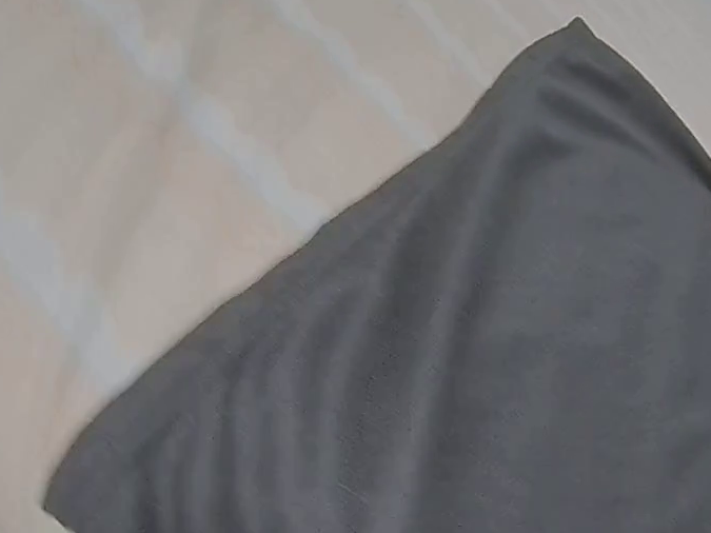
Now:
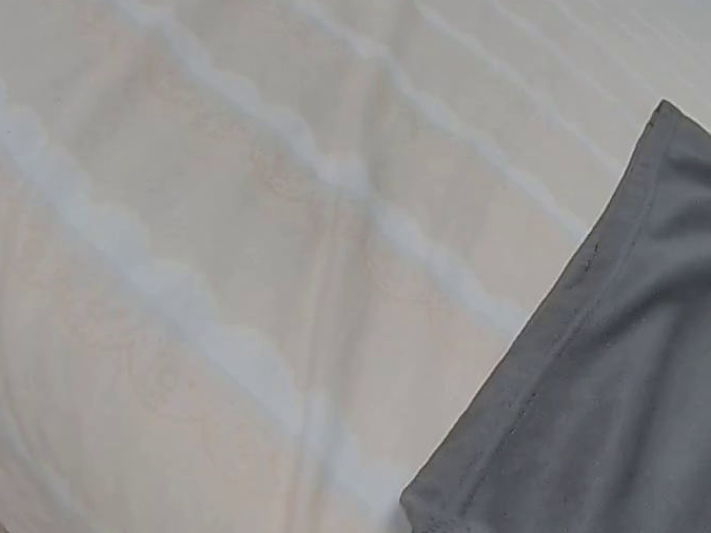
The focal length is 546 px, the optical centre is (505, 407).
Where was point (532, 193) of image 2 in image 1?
[378, 97]
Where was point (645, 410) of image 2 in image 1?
[452, 324]
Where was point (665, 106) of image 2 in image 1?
[574, 26]
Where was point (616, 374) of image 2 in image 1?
[425, 284]
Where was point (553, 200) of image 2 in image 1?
[401, 106]
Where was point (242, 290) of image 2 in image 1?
[30, 172]
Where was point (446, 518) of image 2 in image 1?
[188, 409]
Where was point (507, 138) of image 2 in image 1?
[365, 41]
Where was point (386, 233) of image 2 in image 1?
[193, 123]
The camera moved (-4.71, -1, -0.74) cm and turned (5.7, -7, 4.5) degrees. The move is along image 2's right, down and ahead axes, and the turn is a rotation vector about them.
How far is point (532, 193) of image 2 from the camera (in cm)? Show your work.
In image 1: (378, 97)
Lens distortion: too large to triangulate
Depth by eye ≈ 22.8 cm
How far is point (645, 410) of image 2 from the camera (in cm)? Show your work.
In image 1: (452, 324)
Lens distortion: small
Corrected for the turn = (452, 324) rotated by (-5.7, 7, -4.5) degrees = (515, 381)
Disparity in x = 515 − 645 = -130 px
Pixels from centre = 515 − 505 = 10 px
Depth = (focal length × move right − pixels from centre × move ahead) / disparity = (546 × (-4.71) − 10 × (-0.74)) / (-130) = (-2571.66 − (-7.4)) / (-130) = -2564.26 / (-130) = 19.7 cm
